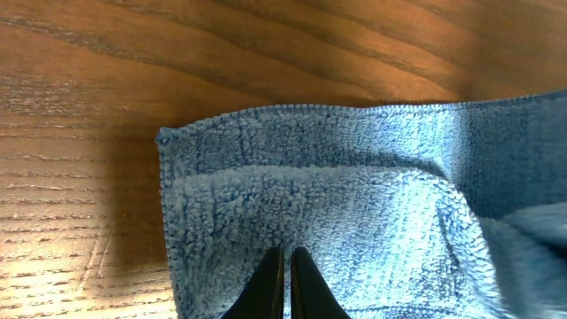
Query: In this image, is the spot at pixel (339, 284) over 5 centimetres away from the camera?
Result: yes
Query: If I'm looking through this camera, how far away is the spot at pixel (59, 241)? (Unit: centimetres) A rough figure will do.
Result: 9 centimetres
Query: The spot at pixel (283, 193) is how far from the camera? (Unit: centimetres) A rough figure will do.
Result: 10 centimetres
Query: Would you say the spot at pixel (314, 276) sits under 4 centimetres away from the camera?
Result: no
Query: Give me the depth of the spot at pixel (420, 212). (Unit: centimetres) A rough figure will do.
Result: 12 centimetres
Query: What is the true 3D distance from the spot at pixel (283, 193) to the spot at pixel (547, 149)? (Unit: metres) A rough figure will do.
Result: 0.15 metres
